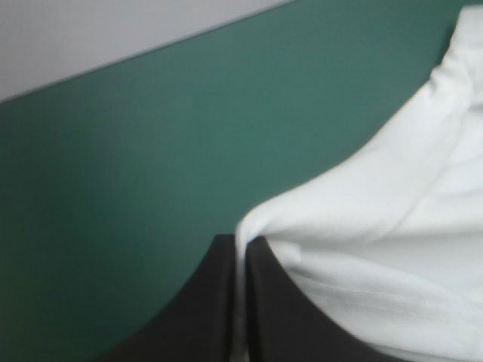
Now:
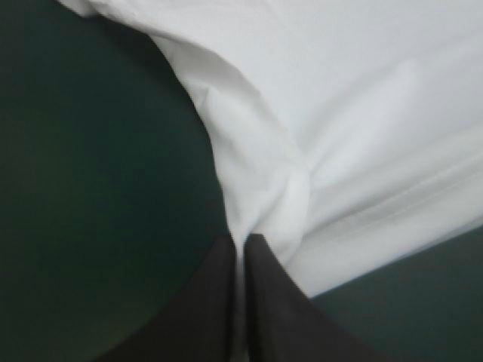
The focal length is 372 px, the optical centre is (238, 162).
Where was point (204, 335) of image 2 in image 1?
on the gripper
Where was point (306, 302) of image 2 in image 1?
on the gripper
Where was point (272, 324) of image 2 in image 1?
on the gripper
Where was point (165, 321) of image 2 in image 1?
on the gripper
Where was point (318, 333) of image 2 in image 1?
on the gripper
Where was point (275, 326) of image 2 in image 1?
on the gripper
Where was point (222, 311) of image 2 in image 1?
on the gripper
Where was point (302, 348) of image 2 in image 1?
on the gripper
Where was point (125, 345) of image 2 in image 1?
on the gripper
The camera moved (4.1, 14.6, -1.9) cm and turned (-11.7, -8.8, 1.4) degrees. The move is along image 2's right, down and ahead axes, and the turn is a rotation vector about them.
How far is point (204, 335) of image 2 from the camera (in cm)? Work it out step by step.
Match in image 1: it moves with the camera, so can't triangulate
Depth by eye ≈ 6.5 cm
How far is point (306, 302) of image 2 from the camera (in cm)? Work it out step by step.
Match in image 1: it moves with the camera, so can't triangulate
Depth by eye ≈ 7.7 cm
